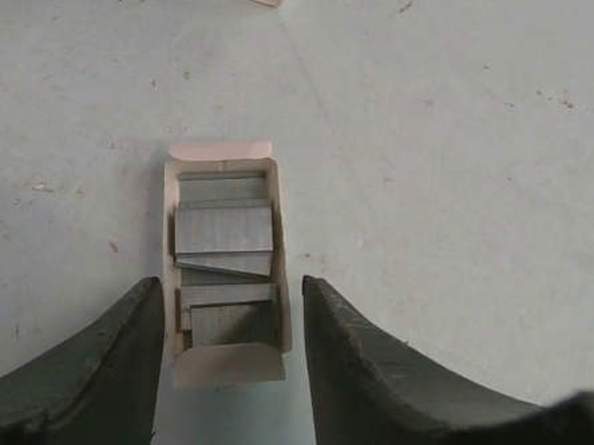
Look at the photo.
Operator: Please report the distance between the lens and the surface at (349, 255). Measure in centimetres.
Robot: Approx. 16.9 centimetres
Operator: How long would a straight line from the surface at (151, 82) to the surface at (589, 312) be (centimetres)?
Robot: Approx. 14.7 centimetres
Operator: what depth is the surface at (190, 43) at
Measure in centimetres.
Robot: Approx. 18.5 centimetres
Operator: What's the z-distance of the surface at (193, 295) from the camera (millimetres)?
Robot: Approx. 156 millimetres
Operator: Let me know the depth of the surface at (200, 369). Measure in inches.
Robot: Approx. 5.8 inches
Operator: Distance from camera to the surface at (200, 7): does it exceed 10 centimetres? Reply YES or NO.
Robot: YES
